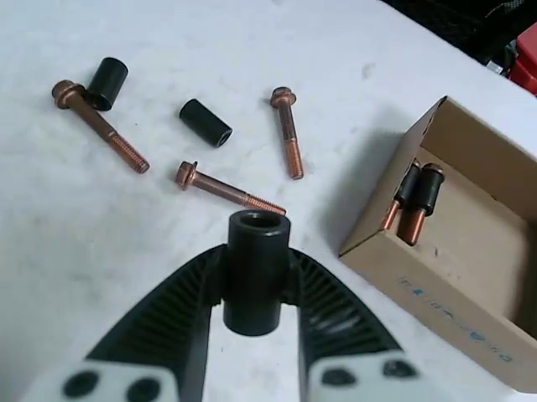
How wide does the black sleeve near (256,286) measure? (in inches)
0.8 inches
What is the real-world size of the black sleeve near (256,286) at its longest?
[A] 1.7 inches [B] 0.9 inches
A
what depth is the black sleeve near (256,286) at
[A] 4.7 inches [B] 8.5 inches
A
